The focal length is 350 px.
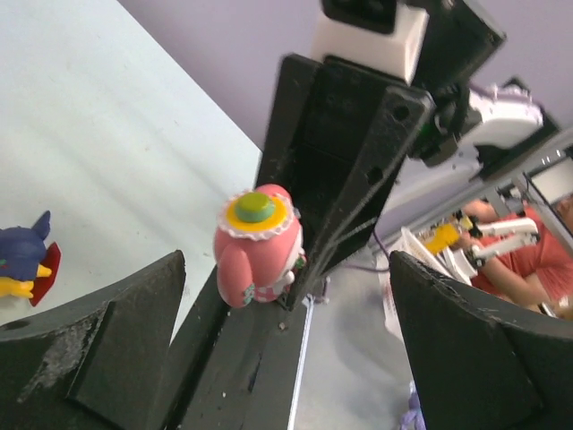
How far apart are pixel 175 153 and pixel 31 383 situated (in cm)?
47.8

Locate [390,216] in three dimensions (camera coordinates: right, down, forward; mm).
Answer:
(240, -4, 829)

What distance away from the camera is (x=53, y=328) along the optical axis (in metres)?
0.07

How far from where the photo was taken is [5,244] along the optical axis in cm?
24.8

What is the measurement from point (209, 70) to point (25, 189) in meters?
0.52

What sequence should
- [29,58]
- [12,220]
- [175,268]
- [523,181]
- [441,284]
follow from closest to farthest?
[441,284], [175,268], [12,220], [29,58], [523,181]

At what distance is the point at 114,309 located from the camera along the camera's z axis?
0.09 meters

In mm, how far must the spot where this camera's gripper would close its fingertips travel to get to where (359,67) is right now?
115

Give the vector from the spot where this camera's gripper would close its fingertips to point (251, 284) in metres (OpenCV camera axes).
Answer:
(-0.014, 0.010, -0.003)

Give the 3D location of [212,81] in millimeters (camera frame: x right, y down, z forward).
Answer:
(-165, -292, 748)

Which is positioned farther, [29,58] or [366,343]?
[366,343]

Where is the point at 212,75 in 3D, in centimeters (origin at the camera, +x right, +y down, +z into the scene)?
(-16.4, -30.3, 74.2)

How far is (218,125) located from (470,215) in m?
0.71

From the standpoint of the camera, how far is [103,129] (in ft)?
1.40

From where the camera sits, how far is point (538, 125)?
0.43 meters

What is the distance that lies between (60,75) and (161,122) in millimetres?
137

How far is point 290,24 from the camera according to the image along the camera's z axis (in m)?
0.67

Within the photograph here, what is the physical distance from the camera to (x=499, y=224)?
0.96 meters

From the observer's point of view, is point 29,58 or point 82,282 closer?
point 82,282

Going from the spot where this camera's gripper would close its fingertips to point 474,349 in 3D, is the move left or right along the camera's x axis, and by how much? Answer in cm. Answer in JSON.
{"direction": "right", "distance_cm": 4.5}

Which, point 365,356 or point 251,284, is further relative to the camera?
point 365,356

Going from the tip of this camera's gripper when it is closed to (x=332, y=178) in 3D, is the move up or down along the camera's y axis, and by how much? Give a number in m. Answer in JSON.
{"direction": "up", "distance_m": 0.042}

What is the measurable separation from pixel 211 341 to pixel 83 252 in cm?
15.6

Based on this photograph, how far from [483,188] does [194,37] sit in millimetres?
693

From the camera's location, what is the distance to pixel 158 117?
0.53 meters

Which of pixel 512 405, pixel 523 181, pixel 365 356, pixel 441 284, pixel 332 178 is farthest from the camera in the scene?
pixel 523 181

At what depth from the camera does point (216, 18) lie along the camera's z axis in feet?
2.25
